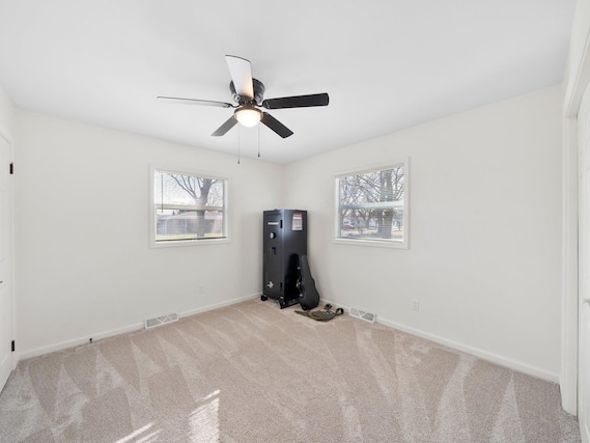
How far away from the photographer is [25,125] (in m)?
2.35

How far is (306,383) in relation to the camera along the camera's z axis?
2.01 metres

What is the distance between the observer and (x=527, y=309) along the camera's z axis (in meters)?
2.15

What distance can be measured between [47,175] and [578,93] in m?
4.27

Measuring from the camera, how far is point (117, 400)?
1796mm

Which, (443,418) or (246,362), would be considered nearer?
(443,418)

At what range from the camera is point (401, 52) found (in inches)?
63.2

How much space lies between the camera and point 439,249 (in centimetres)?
269

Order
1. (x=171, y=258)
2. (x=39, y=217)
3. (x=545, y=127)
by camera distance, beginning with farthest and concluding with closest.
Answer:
(x=171, y=258), (x=39, y=217), (x=545, y=127)

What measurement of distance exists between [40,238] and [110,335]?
127 cm

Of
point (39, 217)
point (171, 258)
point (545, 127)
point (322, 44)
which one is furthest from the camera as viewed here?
point (171, 258)

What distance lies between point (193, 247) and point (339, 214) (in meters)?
2.22

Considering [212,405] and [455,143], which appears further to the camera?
[455,143]

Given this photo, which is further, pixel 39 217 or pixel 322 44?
pixel 39 217

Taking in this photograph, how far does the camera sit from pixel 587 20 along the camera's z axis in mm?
1017

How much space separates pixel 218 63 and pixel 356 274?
2.92m

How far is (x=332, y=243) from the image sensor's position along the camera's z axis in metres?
3.82

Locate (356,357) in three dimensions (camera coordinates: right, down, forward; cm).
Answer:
(59, 131, 238)

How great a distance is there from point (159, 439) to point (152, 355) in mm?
1066

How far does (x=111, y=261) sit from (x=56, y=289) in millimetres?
517

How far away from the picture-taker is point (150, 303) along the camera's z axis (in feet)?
10.2

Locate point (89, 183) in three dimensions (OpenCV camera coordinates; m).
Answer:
(-2.27, -0.42, 2.69)

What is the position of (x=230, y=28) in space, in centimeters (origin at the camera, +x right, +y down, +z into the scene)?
(-37, -110, 140)
